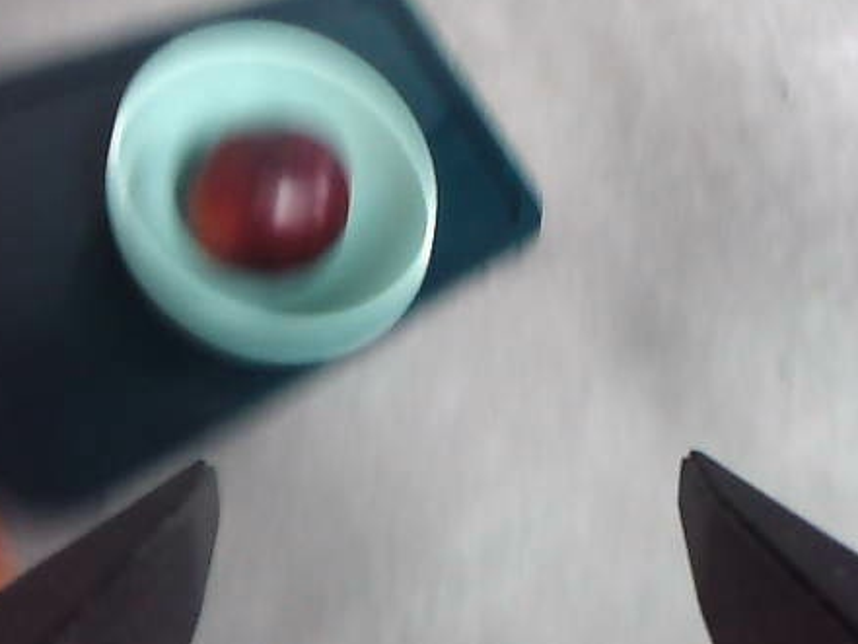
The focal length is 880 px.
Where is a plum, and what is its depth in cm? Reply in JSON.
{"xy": [269, 199], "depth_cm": 32.7}
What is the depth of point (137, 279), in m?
0.31
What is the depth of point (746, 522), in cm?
9.9
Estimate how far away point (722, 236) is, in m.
0.50
